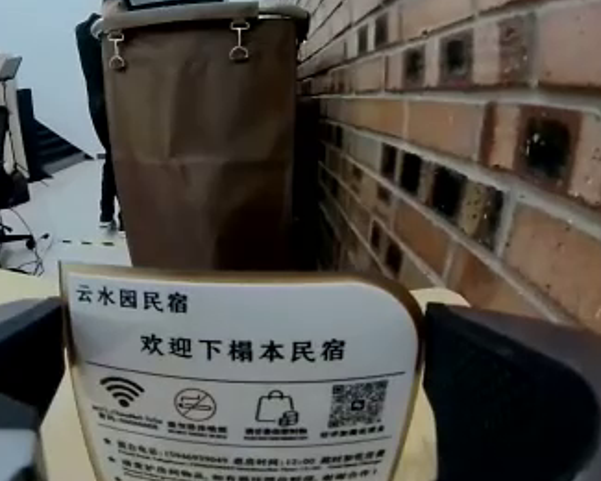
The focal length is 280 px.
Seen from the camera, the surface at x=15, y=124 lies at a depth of 208.5 centimeters.
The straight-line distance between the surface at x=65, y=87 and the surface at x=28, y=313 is 528.7 centimeters.
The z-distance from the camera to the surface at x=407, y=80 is 29.0 centimeters.
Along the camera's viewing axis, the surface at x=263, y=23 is 36.4 centimeters out.
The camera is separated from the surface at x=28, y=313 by 6.3 centimeters.
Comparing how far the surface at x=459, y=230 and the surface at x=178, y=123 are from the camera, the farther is the surface at x=178, y=123.
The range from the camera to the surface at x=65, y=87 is 301.5 centimeters.
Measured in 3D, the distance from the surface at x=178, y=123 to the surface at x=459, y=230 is 43.6 centimeters.
